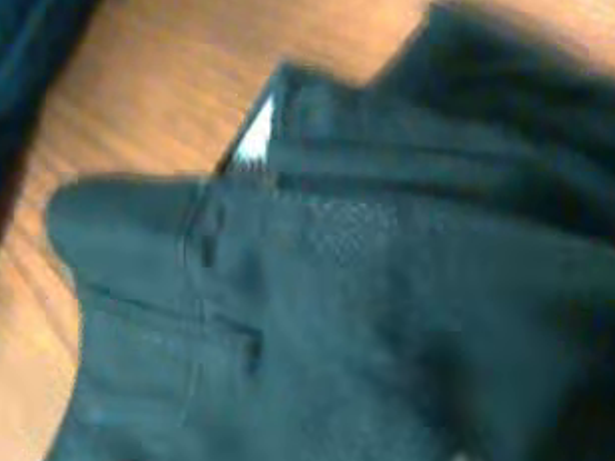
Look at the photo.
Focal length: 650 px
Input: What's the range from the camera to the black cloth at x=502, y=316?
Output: About 159 mm
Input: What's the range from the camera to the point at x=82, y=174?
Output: About 274 mm
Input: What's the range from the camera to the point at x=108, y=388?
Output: About 232 mm
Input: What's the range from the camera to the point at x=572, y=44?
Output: About 185 mm
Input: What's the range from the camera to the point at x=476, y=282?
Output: About 163 mm
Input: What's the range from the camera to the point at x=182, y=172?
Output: About 247 mm
